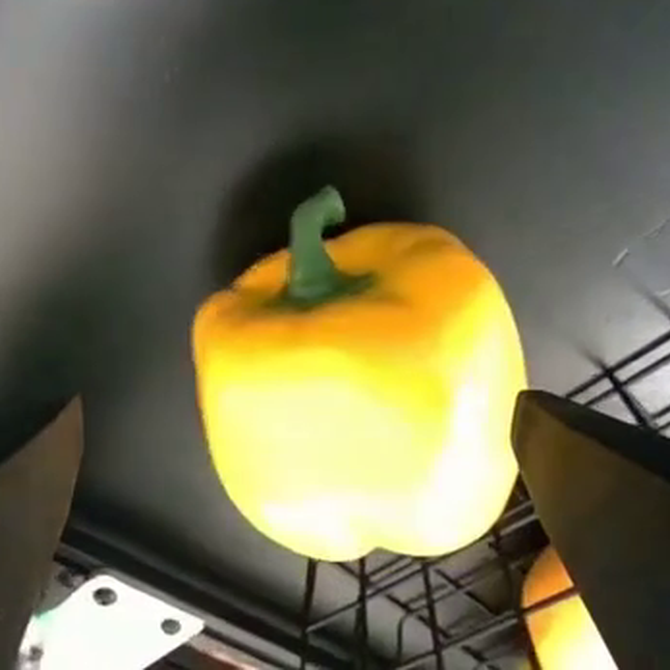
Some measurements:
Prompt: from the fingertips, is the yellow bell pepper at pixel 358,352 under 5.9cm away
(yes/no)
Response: yes

